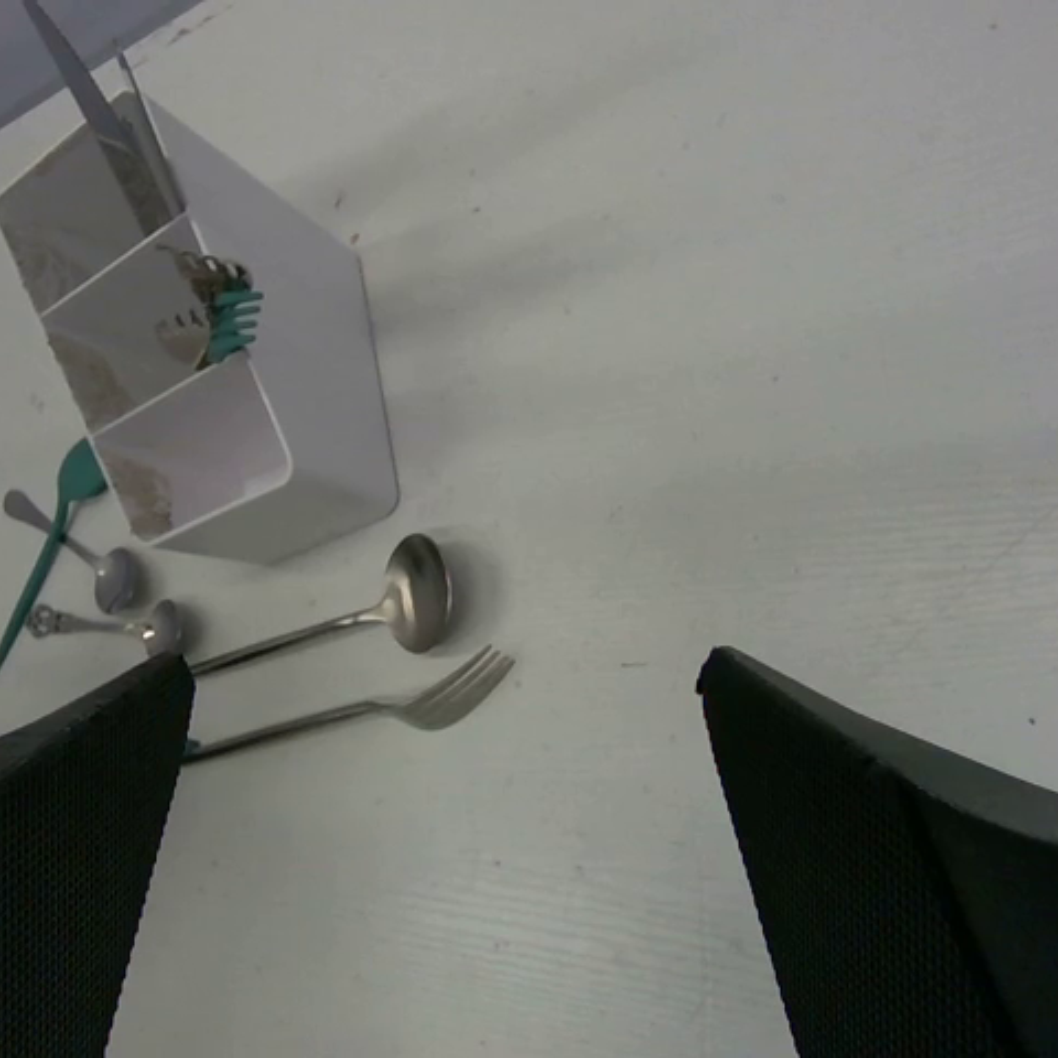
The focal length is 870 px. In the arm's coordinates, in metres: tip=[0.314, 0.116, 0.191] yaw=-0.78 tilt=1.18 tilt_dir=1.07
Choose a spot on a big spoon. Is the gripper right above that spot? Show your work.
Big spoon: pixel (417, 605)
Going straight down, the gripper lands at: (746, 691)
Error right in the image ≈ -0.121 m
Error up in the image ≈ 0.037 m
Image right, in the arm's axes = (cos(yaw), sin(yaw)) = (cos(-0.78), sin(-0.78)) = (0.711, -0.703)
Image up, in the arm's axes = (-sin(yaw), cos(yaw)) = (0.703, 0.711)
Move = error right × image right + error up × image up = -0.121 × (0.711, -0.703) + 0.037 × (0.703, 0.711) = (-0.060, 0.111) m
Target = tip + move = (0.314, 0.116) + (-0.060, 0.111) = (0.254, 0.227) m
Length of the move = √((-0.060)² + 0.111²) = 0.126 m
Lined up (within 0.02 m)? 0.126 ≥ 0.02, so no
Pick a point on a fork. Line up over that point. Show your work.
Fork: pixel (461, 693)
Going straight down, the gripper lands at: (746, 691)
Error right in the image ≈ -0.112 m
Error up in the image ≈ 0.003 m
Image right, in the arm's axes = (cos(yaw), sin(yaw)) = (cos(-0.78), sin(-0.78)) = (0.711, -0.703)
Image up, in the arm's axes = (-sin(yaw), cos(yaw)) = (0.703, 0.711)
Move = error right × image right + error up × image up = -0.112 × (0.711, -0.703) + 0.003 × (0.703, 0.711) = (-0.078, 0.081) m
Target = tip + move = (0.314, 0.116) + (-0.078, 0.081) = (0.236, 0.197) m
Length of the move = √((-0.078)² + 0.081²) = 0.112 m
Lined up before the move (within 0.02 m)? 0.112 ≥ 0.02, so no
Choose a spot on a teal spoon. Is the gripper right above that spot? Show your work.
Teal spoon: pixel (78, 479)
Going straight down, the gripper lands at: (746, 691)
Error right in the image ≈ -0.372 m
Error up in the image ≈ 0.131 m
Image right, in the arm's axes = (cos(yaw), sin(yaw)) = (cos(-0.78), sin(-0.78)) = (0.711, -0.703)
Image up, in the arm's axes = (-sin(yaw), cos(yaw)) = (0.703, 0.711)
Move = error right × image right + error up × image up = -0.372 × (0.711, -0.703) + 0.131 × (0.703, 0.711) = (-0.172, 0.355) m
Target = tip + move = (0.314, 0.116) + (-0.172, 0.355) = (0.142, 0.471) m
Length of the move = √((-0.172)² + 0.355²) = 0.394 m
Lined up (within 0.02 m)? 0.394 ≥ 0.02, so no
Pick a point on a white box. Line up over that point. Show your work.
White box: pixel (254, 457)
Going straight down, the gripper lands at: (746, 691)
Error right in the image ≈ -0.193 m
Error up in the image ≈ 0.106 m
Image right, in the arm's axes = (cos(yaw), sin(yaw)) = (cos(-0.78), sin(-0.78)) = (0.711, -0.703)
Image up, in the arm's axes = (-sin(yaw), cos(yaw)) = (0.703, 0.711)
Move = error right × image right + error up × image up = -0.193 × (0.711, -0.703) + 0.106 × (0.703, 0.711) = (-0.063, 0.211) m
Target = tip + move = (0.314, 0.116) + (-0.063, 0.211) = (0.251, 0.327) m
Length of the move = √((-0.063)² + 0.211²) = 0.220 m
Lined up before the move (within 0.02 m)? 0.220 ≥ 0.02, so no
